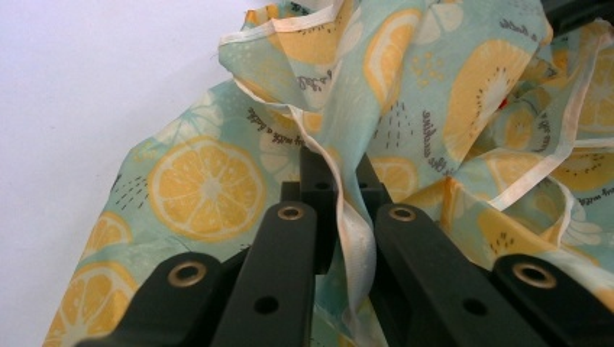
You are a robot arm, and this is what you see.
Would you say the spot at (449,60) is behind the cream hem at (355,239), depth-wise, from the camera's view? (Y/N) Y
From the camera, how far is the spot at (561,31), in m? 0.167 m
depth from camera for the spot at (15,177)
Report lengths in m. 0.157 m
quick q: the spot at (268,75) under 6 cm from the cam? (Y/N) N
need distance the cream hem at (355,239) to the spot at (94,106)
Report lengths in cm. 18.8 cm
